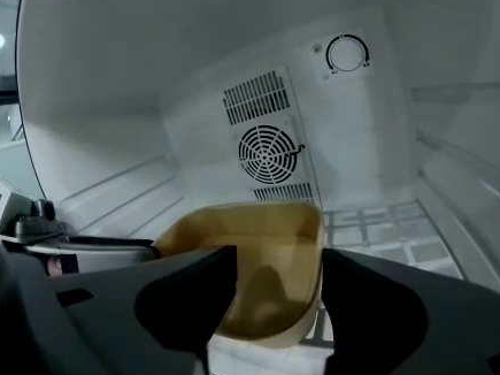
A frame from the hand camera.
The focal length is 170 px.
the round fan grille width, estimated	3.2 inches
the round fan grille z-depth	8.6 inches
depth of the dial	6.4 inches
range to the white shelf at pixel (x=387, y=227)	6.2 inches
